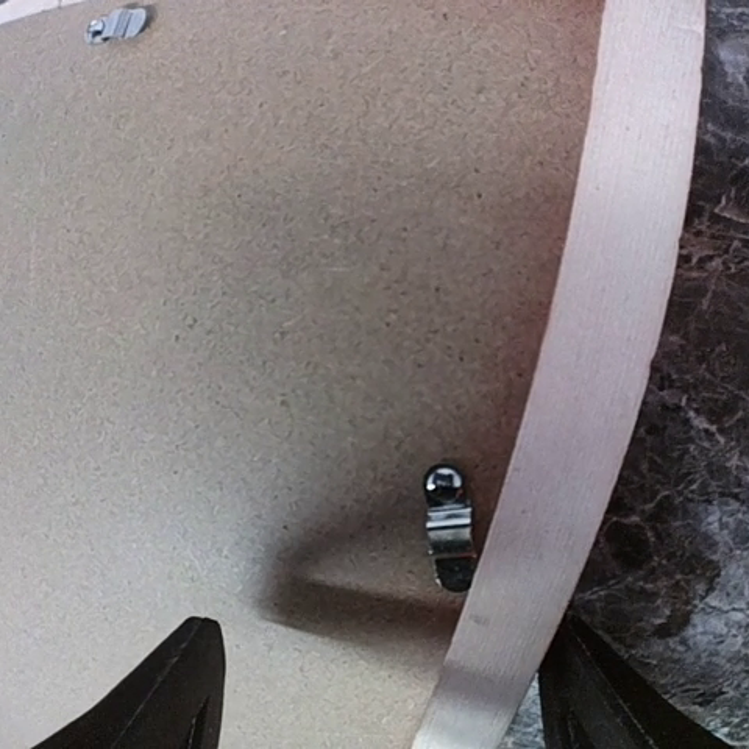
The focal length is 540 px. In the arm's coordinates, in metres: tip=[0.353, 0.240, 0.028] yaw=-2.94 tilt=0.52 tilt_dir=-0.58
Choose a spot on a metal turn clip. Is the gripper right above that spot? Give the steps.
Metal turn clip: at (450, 507)
Where the gripper would land: (401, 620)
Offset right in the picture: about 0.009 m
Offset up in the picture: about 0.026 m
Picture right, in the arm's axes = (cos(yaw), sin(yaw)) = (cos(-2.94), sin(-2.94)) = (-0.980, -0.200)
Picture up, in the arm's axes = (-sin(yaw), cos(yaw)) = (0.200, -0.980)
Move = offset right * picture right + offset up * picture up = 0.009 * (-0.980, -0.200) + 0.026 * (0.200, -0.980) = (-0.004, -0.027) m
New position = tip + move = (0.353, 0.240) + (-0.004, -0.027) = (0.349, 0.213) m
Distance to move = sqrt((-0.004)^2 + (-0.027)^2) = 0.027 m
Lined up (within 0.02 m)? 0.027 >= 0.02, so no
